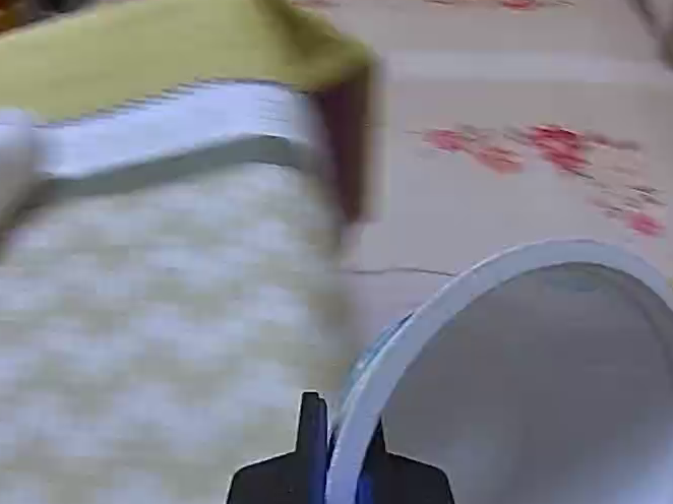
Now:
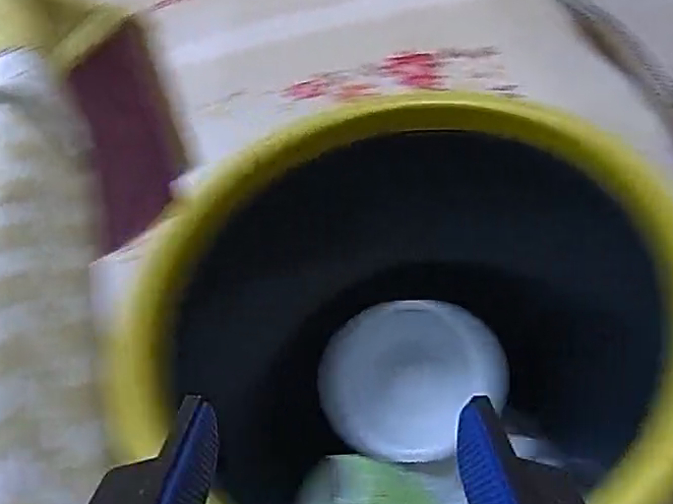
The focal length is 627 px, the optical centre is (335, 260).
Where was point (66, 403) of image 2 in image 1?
out of view
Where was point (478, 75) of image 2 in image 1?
[620, 169]
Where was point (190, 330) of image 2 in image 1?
hidden
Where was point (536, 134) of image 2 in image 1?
out of view
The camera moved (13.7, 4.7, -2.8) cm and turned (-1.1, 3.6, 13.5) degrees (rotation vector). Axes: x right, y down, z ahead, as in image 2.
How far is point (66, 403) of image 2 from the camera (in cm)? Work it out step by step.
In image 1: out of view, so can't triangulate
Depth by eye: about 21.5 cm
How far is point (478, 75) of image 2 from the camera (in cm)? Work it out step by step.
In image 1: (620, 169)
Lens distortion: too large to triangulate
Depth by eye: about 110.5 cm
